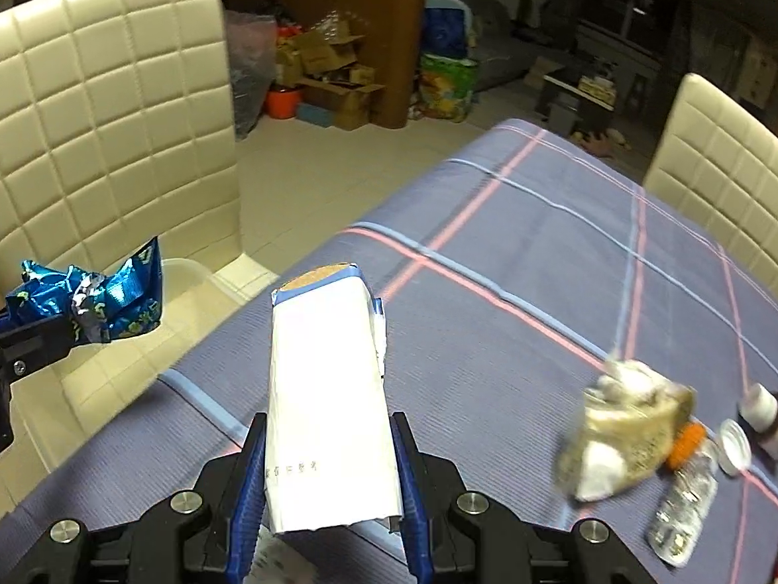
Let's figure out how wide the white tissue @ column 329, row 450 is. (Unit: cm) No need to be exact.
3 cm
If I'm looking through this camera, how far away is the white tissue @ column 329, row 450 (cm)? No need to be exact.
9 cm
